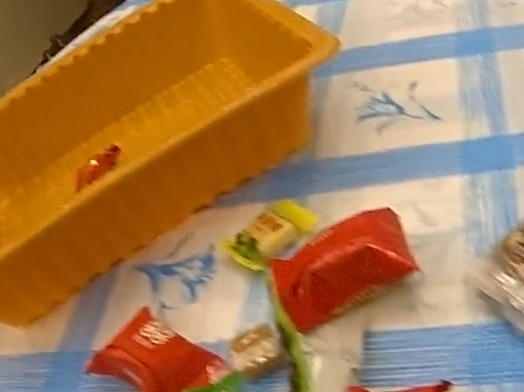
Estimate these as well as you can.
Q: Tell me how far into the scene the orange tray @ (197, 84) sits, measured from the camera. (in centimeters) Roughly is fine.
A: Estimated at 46 cm.
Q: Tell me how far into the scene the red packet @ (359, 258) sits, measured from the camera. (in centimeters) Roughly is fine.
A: Estimated at 27 cm.
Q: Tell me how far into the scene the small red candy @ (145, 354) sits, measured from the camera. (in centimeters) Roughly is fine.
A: Estimated at 28 cm.
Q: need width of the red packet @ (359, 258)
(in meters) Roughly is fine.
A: I'd estimate 0.04 m.
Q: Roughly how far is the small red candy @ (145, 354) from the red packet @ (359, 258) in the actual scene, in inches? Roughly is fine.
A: Roughly 4 in.
